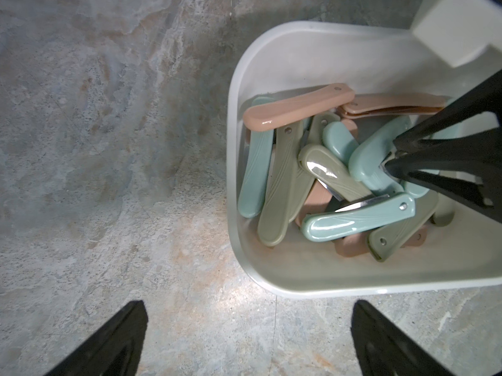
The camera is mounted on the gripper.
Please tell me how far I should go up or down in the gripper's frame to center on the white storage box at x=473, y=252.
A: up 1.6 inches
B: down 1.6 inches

B: down 1.6 inches

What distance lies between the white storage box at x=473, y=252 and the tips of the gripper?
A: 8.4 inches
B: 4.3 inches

A: 8.4 inches

